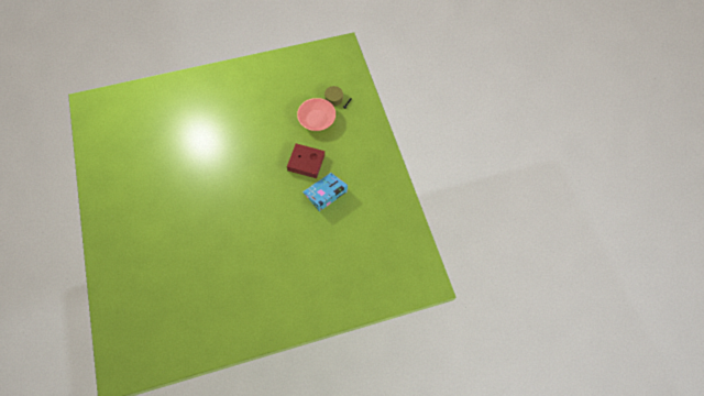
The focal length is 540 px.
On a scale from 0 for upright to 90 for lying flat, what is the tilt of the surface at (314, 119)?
89°
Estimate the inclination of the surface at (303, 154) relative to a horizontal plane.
1°
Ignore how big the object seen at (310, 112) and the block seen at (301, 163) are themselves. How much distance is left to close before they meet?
4.0 centimeters
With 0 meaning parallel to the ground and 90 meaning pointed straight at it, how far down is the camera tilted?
65°
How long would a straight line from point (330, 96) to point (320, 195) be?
25.4 centimeters
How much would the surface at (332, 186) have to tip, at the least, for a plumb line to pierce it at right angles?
28°
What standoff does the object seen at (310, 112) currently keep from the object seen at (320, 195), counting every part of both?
10.0 centimeters
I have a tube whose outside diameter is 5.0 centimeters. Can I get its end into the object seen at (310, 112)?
yep
